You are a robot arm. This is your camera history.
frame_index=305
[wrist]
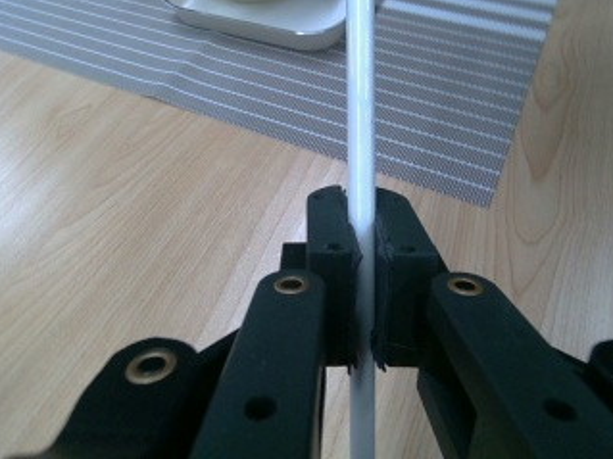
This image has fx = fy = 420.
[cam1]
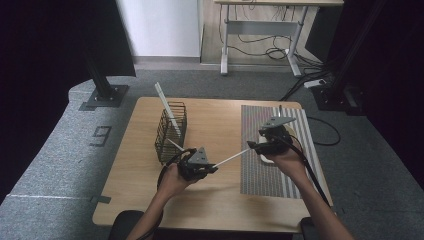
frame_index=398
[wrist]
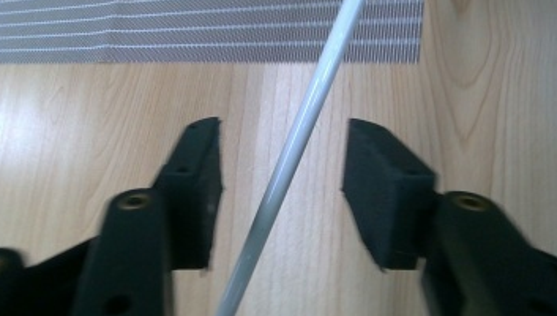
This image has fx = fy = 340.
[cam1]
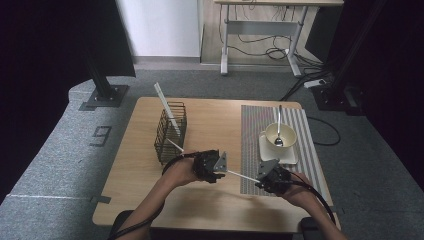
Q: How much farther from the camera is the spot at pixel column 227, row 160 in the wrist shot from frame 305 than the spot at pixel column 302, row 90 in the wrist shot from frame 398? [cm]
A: 4.3 centimeters
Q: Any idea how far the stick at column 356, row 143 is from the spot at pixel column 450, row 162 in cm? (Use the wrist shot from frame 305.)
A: roughly 15.9 centimeters
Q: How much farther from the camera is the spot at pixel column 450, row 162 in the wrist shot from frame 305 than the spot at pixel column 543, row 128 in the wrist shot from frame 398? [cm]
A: 6.5 centimeters
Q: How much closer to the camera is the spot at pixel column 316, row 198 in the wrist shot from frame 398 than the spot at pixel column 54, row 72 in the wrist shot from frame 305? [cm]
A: 11.7 centimeters
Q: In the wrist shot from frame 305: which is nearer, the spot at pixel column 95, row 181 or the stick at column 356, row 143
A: the stick at column 356, row 143
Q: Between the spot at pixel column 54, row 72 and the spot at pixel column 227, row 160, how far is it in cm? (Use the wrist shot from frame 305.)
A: roughly 16.6 centimeters
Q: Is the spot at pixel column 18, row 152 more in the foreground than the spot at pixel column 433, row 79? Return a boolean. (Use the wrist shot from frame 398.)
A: false
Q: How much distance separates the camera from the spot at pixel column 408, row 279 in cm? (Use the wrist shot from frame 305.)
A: roughly 8.1 centimeters
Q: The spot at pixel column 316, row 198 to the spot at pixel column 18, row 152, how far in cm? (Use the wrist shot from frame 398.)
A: roughly 24.5 centimeters
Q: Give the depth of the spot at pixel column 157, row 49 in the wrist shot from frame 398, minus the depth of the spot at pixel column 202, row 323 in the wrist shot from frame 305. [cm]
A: 4.4 centimeters
